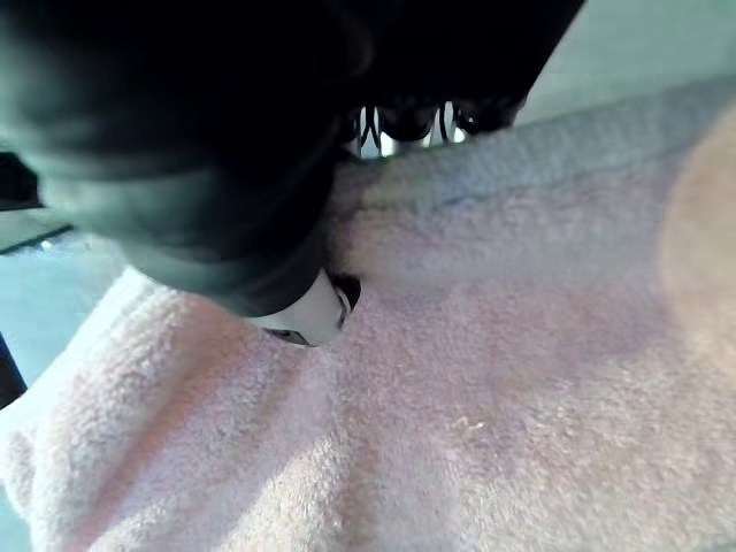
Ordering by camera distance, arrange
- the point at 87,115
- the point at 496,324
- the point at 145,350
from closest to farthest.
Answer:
the point at 87,115 → the point at 145,350 → the point at 496,324

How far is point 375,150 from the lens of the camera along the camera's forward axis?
13.4 centimetres

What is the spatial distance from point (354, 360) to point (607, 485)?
4.36 inches

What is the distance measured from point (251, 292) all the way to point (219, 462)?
0.07 m

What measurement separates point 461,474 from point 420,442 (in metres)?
0.02

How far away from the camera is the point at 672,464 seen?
5.31 inches

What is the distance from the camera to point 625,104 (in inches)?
5.85

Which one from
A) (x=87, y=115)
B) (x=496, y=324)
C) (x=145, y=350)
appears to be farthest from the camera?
(x=496, y=324)

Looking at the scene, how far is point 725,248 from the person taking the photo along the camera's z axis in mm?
138

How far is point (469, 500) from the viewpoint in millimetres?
126

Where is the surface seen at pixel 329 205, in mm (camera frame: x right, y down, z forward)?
(-10, -29, 118)

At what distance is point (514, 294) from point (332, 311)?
73 mm

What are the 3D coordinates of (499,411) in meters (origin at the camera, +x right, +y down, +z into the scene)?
(0.053, 0.045, 0.129)

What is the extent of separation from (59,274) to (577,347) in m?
0.25

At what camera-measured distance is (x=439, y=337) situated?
0.13 metres

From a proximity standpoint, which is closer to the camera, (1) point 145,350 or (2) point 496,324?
(1) point 145,350

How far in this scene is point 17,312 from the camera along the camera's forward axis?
184mm

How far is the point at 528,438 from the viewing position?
5.11 inches

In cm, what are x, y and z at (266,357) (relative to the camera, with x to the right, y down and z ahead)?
(-3.0, 2.2, 11.5)

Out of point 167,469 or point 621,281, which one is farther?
point 621,281

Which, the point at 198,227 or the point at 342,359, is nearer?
the point at 198,227

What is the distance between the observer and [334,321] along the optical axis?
10.5 cm

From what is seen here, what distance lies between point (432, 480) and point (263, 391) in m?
0.07
